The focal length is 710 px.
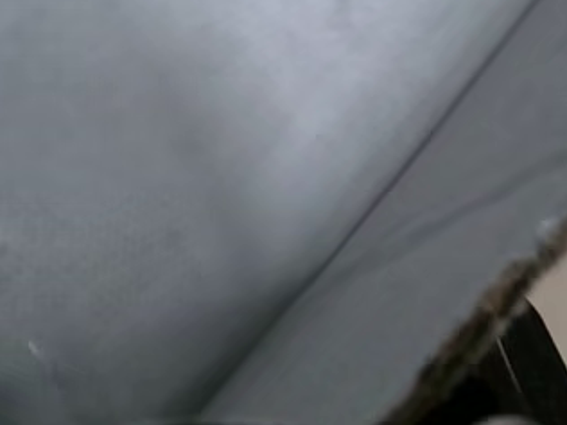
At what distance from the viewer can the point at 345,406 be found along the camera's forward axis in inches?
3.91

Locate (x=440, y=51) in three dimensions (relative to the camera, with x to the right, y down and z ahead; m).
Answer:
(0.038, -0.039, 0.168)

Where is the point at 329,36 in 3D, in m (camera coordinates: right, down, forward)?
(0.010, -0.040, 0.158)

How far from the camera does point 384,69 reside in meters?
0.161

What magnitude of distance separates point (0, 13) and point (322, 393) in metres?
0.117

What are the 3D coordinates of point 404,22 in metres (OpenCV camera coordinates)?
(0.029, -0.045, 0.165)

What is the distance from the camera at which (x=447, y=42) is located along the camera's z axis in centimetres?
16.9

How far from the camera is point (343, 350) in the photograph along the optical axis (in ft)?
0.377

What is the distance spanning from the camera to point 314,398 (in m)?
0.109

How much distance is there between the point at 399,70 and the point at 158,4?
5.7 cm

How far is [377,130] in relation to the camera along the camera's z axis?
15.8cm

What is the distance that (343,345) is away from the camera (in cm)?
11.7

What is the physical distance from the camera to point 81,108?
15.7 centimetres

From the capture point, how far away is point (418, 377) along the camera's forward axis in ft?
0.296
